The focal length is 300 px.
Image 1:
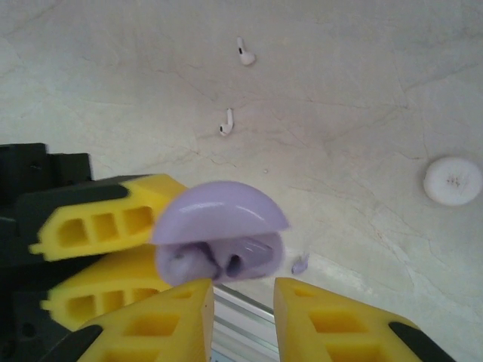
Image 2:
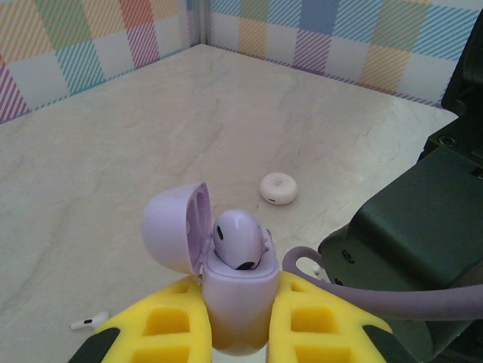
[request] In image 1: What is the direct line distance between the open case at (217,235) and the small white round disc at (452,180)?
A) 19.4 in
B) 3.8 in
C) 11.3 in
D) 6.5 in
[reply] C
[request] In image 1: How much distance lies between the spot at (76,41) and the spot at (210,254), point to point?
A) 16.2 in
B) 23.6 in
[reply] A
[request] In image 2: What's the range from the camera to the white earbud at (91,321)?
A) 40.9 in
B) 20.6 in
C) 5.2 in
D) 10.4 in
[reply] D
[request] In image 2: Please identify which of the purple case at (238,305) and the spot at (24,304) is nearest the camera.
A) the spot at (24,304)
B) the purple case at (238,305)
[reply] B
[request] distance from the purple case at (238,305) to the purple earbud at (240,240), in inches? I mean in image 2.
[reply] 0.6 in
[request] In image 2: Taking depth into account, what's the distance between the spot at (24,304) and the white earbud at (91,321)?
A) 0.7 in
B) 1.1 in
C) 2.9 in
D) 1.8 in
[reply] C
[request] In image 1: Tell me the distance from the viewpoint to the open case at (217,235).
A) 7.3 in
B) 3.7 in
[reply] B
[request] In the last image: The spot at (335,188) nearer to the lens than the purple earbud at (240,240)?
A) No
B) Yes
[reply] A
